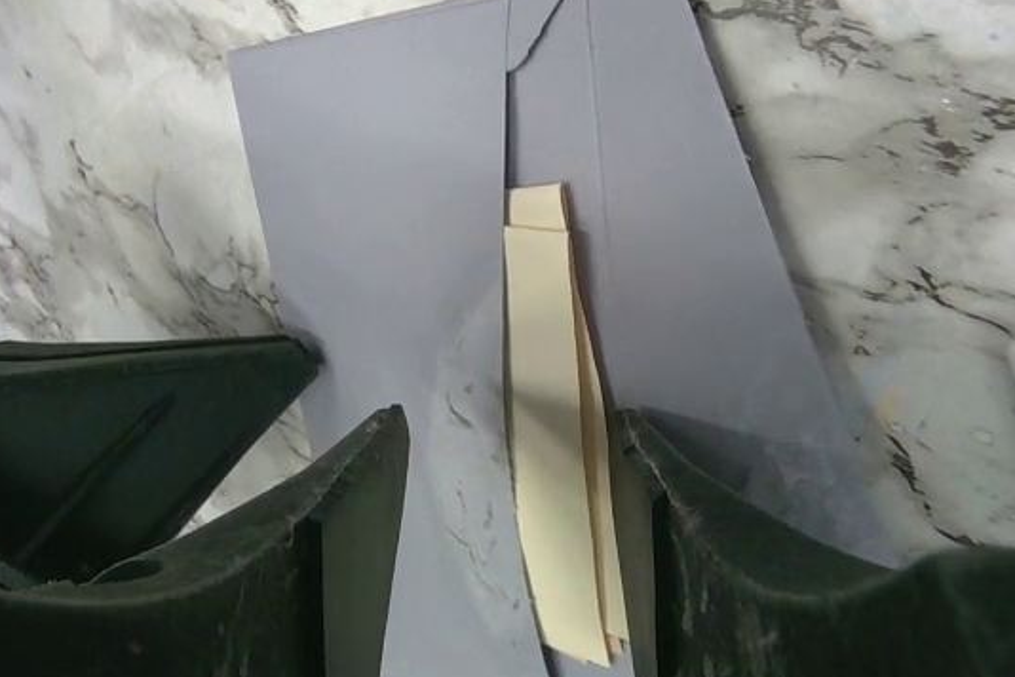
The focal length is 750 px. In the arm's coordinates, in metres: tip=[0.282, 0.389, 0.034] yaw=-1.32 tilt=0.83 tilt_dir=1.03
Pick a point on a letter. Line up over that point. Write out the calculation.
Letter: pixel (548, 442)
Going straight down, the gripper lands at: (545, 405)
Error right in the picture ≈ 0.000 m
Error up in the picture ≈ -0.008 m
Picture right, in the arm's axes = (cos(yaw), sin(yaw)) = (cos(-1.32), sin(-1.32)) = (0.248, -0.969)
Picture up, in the arm's axes = (-sin(yaw), cos(yaw)) = (0.969, 0.248)
Move = error right × picture right + error up × picture up = 0.000 × (0.248, -0.969) + (-0.008) × (0.969, 0.248) = (-0.008, -0.002) m
Goal = tip + move = (0.282, 0.389) + (-0.008, -0.002) = (0.274, 0.387) m
Length of the move = √((-0.008)² + (-0.002)²) = 0.008 m
Lined up to begin with (within 0.02 m)? 0.008 < 0.02, so yes
